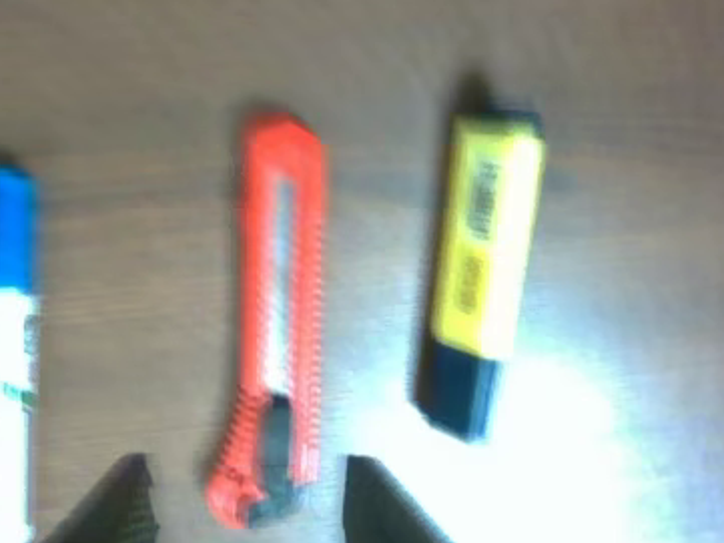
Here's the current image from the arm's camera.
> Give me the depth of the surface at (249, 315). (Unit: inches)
~8.7 inches
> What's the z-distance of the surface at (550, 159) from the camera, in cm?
~24.5 centimeters
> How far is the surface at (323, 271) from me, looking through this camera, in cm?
~23.3 centimeters
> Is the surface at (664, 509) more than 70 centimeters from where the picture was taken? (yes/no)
no
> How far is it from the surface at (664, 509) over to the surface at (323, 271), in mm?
~182 millimeters
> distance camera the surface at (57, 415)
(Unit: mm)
~220 millimeters
